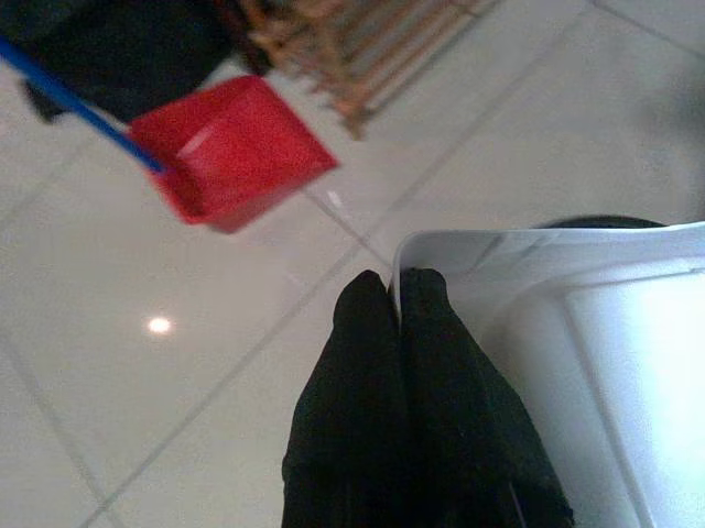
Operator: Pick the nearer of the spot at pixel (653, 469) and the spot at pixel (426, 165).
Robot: the spot at pixel (653, 469)
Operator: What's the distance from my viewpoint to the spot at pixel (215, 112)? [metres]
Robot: 0.779 m
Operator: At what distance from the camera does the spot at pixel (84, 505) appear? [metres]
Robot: 0.667 m
